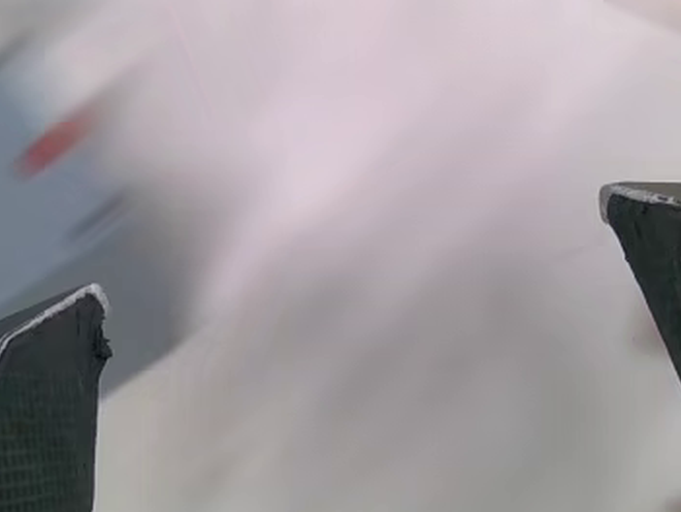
1. How much greater is the camera distance to pixel column 303, row 202 than to pixel column 55, row 487?
5.0 inches
2. closer to camera: pixel column 94, row 348 or pixel column 301, row 311?
pixel column 94, row 348
3. In this image, which is closer: pixel column 18, row 123 or pixel column 212, row 216?
pixel column 18, row 123
4. What is the depth value of pixel column 346, row 198?
8.2 inches
5. Estimate, in the real 3D scene, the distance from pixel column 18, row 123 to pixel column 94, row 348.
2.9 inches
